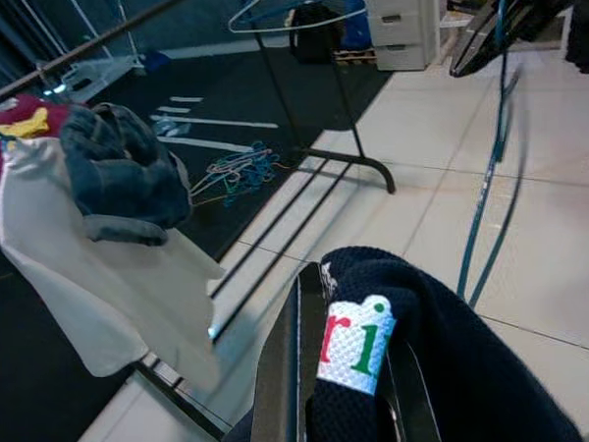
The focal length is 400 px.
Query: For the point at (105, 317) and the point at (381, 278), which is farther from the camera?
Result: the point at (105, 317)
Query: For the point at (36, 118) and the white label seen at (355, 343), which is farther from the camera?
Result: the point at (36, 118)
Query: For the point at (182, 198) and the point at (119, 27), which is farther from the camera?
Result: the point at (182, 198)
